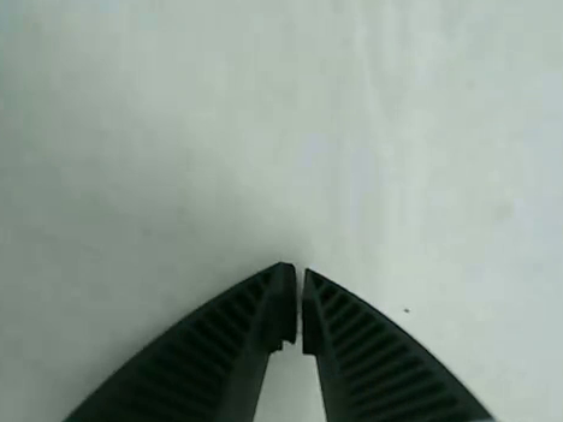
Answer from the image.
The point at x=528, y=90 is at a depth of 12 cm.
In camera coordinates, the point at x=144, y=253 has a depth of 12 cm.
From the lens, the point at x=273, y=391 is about 13 cm away.
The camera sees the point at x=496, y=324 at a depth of 13 cm.
